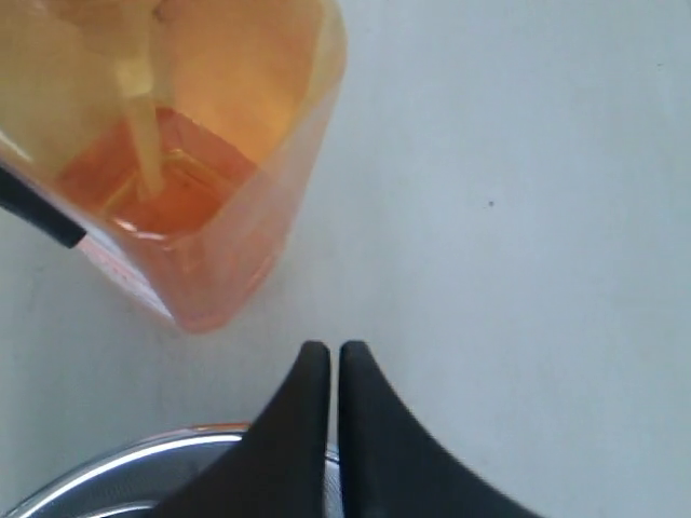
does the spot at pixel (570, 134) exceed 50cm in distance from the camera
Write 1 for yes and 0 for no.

0

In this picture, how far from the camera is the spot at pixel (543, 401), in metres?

0.30m

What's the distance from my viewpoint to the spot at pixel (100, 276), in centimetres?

28cm

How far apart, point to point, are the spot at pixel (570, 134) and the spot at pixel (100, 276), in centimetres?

30cm

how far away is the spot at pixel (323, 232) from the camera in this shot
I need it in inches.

12in

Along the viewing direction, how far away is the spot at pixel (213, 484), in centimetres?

7cm

